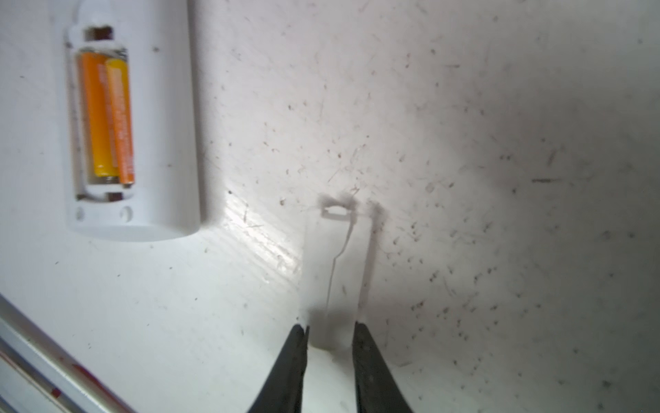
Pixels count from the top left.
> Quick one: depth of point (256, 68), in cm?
9.7 cm.
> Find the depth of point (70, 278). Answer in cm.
11.5 cm.
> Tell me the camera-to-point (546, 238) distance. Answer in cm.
9.5 cm.
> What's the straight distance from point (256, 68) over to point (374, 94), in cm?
5.1 cm.
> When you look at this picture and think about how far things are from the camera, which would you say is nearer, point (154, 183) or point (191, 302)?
Point (154, 183).
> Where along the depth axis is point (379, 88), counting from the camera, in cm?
9.4 cm.
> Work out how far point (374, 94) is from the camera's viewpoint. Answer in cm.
9.5 cm.
